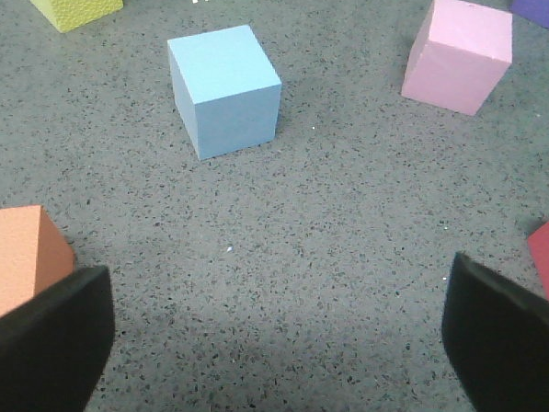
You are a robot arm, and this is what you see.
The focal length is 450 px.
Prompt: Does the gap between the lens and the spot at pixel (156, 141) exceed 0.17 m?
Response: yes

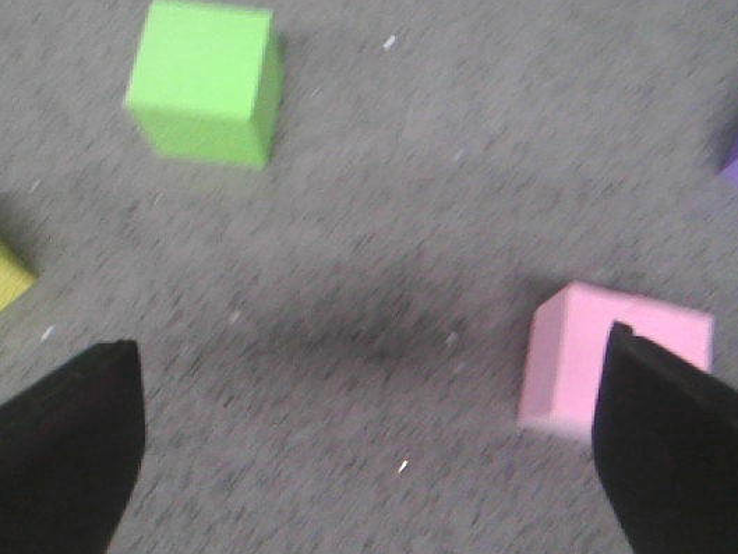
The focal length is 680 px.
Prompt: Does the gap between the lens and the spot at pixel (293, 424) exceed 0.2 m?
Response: yes

